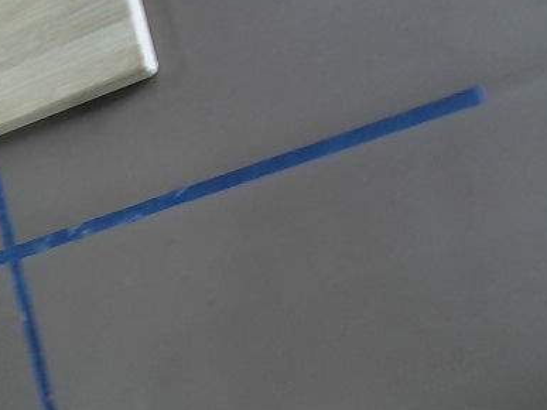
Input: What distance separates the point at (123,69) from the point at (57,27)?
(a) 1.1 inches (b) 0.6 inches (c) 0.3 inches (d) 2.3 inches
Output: (d) 2.3 inches
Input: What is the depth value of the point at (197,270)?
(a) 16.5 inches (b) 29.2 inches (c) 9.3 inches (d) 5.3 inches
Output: (a) 16.5 inches
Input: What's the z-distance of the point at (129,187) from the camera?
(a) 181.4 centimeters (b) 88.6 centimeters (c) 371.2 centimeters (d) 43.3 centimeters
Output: (d) 43.3 centimeters
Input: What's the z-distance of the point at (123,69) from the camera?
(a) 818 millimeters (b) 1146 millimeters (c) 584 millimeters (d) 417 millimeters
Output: (d) 417 millimeters
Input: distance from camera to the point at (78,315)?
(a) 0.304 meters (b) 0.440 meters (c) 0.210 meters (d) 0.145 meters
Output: (b) 0.440 meters
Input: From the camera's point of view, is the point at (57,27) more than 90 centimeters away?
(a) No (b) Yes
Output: (a) No
